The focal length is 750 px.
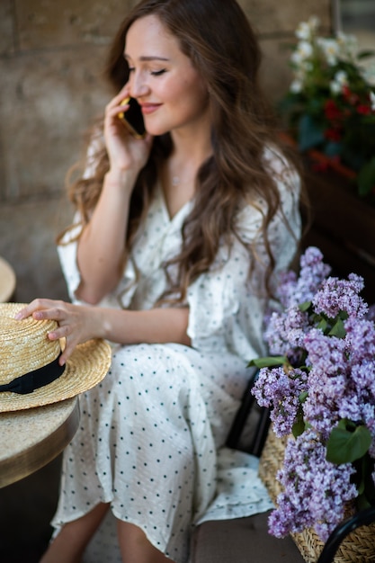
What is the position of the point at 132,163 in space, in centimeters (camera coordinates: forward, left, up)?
(230, 17, 36)

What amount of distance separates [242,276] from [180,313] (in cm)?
21

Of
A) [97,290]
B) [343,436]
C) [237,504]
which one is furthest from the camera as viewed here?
[97,290]

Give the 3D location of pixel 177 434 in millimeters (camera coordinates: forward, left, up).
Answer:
(1903, 25, -388)

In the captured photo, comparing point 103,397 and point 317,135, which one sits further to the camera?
point 317,135

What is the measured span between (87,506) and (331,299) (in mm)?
938

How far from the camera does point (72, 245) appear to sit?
2.35 m

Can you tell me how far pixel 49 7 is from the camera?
2746 millimetres

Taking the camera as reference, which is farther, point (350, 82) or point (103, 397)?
point (350, 82)

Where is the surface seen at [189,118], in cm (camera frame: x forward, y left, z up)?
(217, -1, 47)

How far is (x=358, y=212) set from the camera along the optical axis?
2.41 metres

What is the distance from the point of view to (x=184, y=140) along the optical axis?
235 cm

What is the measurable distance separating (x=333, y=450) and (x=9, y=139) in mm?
2027

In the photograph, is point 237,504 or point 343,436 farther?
point 237,504

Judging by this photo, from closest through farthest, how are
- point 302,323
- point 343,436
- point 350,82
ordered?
point 343,436, point 302,323, point 350,82

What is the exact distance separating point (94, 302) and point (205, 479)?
26.1 inches

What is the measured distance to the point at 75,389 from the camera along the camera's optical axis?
1536 millimetres

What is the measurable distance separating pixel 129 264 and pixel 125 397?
1.86ft

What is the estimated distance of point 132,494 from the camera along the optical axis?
1.87 meters

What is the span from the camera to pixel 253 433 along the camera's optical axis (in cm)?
223

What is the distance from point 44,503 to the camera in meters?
3.26

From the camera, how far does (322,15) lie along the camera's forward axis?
10.3 feet

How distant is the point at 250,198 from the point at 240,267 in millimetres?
203
